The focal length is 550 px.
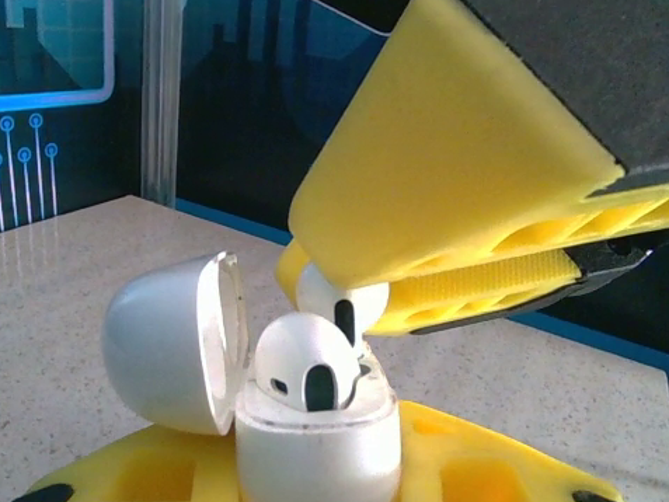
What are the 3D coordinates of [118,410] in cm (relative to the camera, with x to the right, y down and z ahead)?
(-15.5, 11.4, 38.8)

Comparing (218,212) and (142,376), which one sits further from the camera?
(218,212)

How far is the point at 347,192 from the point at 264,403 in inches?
1.18

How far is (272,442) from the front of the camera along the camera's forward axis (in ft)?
0.194

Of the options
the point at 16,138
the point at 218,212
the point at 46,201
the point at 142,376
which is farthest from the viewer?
the point at 218,212

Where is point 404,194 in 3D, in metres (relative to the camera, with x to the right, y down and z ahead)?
(0.009, -0.007, 0.072)

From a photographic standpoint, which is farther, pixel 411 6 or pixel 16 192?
pixel 16 192

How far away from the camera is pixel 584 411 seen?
46.6cm

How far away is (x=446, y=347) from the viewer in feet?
1.740

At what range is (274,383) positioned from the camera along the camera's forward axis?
0.066 metres

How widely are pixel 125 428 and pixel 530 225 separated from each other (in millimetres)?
365

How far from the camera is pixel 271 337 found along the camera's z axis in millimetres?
68

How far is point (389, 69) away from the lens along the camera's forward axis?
0.235ft

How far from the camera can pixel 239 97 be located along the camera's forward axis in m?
0.734

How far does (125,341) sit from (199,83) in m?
0.751

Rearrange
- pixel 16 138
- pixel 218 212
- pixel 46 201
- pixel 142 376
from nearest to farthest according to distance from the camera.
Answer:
pixel 142 376, pixel 16 138, pixel 46 201, pixel 218 212

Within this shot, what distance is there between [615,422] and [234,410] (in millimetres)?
475

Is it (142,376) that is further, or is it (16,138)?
(16,138)

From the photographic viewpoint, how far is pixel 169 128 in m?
0.780

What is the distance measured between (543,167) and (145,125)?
79.1 cm

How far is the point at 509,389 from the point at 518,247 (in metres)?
0.436

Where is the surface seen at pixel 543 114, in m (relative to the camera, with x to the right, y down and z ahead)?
(0.025, -0.016, 0.064)

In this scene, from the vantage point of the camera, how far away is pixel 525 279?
0.363 feet
